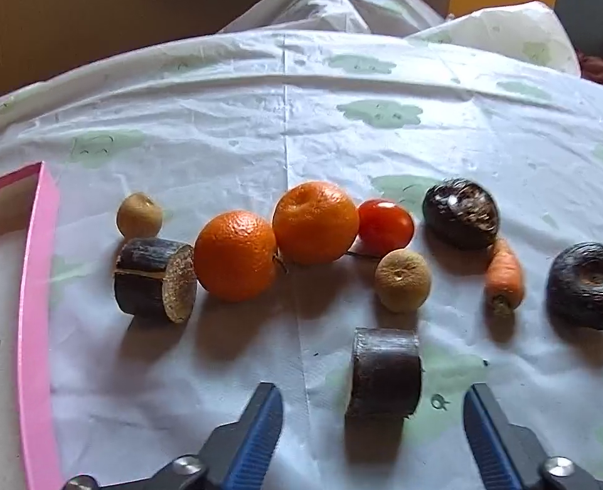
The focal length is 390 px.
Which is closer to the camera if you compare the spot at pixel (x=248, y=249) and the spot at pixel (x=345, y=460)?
The spot at pixel (x=345, y=460), it seems.
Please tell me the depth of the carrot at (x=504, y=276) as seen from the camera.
That's 160 millimeters.
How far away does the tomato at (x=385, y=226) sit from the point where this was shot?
Approximately 179 millimeters.
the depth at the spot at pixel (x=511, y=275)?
Roughly 160 millimeters.
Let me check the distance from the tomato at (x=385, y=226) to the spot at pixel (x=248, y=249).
Estimated: 66 millimeters.
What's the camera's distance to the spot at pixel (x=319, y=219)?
Approximately 166 millimeters.
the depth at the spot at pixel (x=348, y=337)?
The spot at pixel (x=348, y=337) sits about 161 millimeters away.
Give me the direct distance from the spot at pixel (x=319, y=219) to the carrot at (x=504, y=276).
About 89 millimeters, straight-line.
